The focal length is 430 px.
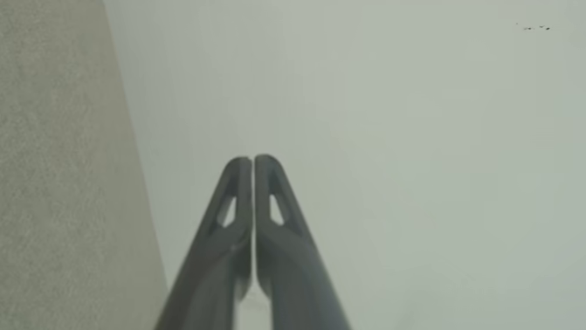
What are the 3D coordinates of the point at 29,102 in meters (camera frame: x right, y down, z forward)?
(-0.134, -0.032, 0.209)

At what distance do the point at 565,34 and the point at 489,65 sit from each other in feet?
0.325

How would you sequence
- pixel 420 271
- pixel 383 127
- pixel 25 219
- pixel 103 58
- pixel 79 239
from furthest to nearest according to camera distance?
pixel 420 271, pixel 383 127, pixel 103 58, pixel 79 239, pixel 25 219

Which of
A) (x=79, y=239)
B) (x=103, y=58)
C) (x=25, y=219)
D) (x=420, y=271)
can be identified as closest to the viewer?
(x=25, y=219)

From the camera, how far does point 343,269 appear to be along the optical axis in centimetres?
85.7

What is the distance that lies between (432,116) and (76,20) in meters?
0.515

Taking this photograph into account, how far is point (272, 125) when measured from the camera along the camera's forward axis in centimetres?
65.3

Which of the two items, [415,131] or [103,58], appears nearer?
[103,58]

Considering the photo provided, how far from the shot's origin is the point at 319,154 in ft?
2.253

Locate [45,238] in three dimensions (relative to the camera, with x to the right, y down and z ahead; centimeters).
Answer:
(-13.4, 4.0, 22.8)

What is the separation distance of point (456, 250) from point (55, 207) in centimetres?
74.0

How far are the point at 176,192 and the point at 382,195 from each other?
35.4 centimetres

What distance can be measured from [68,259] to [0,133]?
0.093m

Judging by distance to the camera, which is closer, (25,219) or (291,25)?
(25,219)

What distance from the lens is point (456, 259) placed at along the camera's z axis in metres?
0.831

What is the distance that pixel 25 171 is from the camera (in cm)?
20.8

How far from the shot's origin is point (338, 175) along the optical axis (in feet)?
2.345

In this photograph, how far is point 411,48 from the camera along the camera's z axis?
1.885 ft

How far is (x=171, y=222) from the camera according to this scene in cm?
78.6

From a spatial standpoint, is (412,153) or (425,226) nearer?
(412,153)

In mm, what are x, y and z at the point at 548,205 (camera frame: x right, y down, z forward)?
(428, 68, 740)

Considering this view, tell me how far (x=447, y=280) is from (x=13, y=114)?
2.758ft

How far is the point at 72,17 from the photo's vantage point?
251 millimetres
